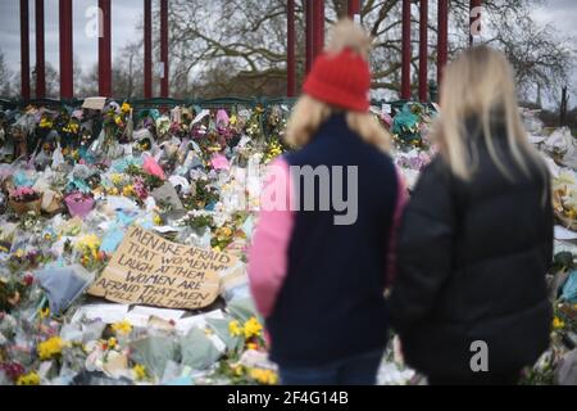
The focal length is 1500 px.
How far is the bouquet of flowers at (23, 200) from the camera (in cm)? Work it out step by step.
Edge pixels: (8, 200), (42, 200)
Real span ≈ 30.1 cm
Span in the image = 42 − 8 = 34 px
Depth = focal length × real span / span in the image = 1500 × 30.1 / 34 = 1327.9 cm
